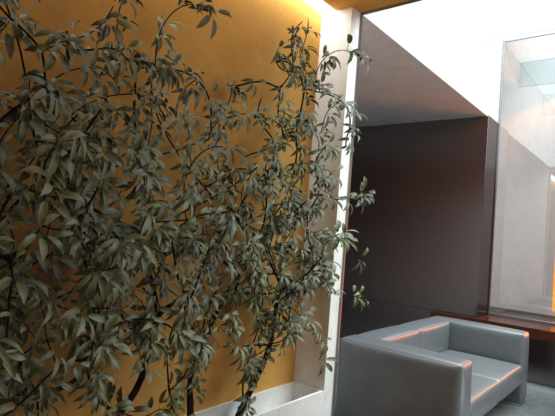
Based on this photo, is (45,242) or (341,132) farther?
(341,132)

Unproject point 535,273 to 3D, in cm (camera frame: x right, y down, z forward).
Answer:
(307, 78, 572)

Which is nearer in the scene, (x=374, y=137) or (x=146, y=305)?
(x=146, y=305)

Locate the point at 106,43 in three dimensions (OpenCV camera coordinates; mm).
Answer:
(-715, -690, 2010)

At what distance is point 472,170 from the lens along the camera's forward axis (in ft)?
19.1

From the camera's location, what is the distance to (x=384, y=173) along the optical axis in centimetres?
655

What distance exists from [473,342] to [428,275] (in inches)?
56.2

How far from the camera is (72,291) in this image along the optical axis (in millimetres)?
1535

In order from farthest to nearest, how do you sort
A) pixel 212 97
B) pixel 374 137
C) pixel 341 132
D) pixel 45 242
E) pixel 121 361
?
pixel 374 137, pixel 341 132, pixel 212 97, pixel 121 361, pixel 45 242

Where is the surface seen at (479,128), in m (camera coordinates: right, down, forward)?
(2.44, -0.96, 5.80)

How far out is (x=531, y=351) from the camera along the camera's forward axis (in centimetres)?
526

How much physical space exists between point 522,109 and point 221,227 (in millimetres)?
5277

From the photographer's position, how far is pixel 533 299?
5.71m

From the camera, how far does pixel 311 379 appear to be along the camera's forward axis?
10.6ft

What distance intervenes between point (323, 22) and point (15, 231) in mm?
2503

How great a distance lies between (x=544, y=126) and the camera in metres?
5.79

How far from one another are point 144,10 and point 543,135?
17.0 feet

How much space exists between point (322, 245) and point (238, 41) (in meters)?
1.32

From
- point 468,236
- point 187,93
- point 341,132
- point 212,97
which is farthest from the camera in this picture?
point 468,236

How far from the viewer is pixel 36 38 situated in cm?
192

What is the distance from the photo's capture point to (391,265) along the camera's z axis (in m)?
6.37

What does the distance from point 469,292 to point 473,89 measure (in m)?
2.35
